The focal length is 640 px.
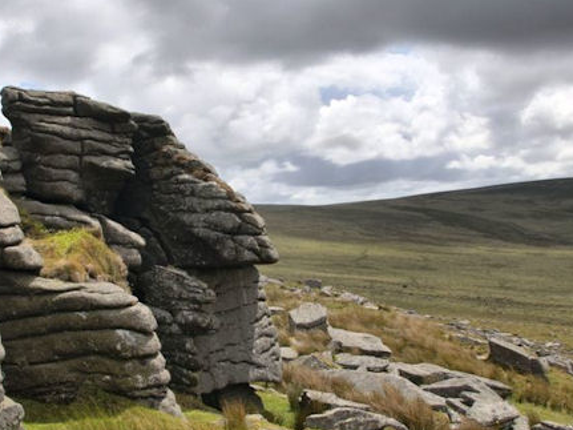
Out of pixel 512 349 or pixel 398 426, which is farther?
pixel 512 349

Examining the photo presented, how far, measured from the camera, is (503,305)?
73485 millimetres

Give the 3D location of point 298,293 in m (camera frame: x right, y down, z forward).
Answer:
(0.90, 6.22, 50.93)

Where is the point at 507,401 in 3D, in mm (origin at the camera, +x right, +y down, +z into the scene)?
(8716, 7410, 26295)

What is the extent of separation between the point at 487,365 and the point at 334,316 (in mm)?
10826

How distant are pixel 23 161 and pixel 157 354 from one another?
8.13 m

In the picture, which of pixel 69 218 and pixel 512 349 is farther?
pixel 512 349

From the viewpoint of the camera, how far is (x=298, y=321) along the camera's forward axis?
3279 cm

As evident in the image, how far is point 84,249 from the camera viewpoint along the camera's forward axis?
1700 cm

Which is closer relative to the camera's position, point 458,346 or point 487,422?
point 487,422

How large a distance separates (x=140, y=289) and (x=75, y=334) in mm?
6445

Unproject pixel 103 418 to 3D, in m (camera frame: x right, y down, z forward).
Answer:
(-2.93, 3.25, 9.96)

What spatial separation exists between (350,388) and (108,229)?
10.1m

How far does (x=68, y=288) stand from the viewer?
582 inches

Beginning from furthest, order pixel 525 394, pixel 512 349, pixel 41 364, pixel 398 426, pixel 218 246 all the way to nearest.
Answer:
pixel 512 349
pixel 525 394
pixel 218 246
pixel 398 426
pixel 41 364

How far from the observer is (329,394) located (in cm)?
2086

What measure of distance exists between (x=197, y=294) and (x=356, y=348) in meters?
12.3

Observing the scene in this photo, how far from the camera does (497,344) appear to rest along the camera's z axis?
3362cm

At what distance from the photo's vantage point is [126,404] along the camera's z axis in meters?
14.5

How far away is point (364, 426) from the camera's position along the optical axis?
16.9 meters

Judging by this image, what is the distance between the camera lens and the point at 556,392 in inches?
1084

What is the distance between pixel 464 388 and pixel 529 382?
558cm

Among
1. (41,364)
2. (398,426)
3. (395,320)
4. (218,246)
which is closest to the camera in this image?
(41,364)
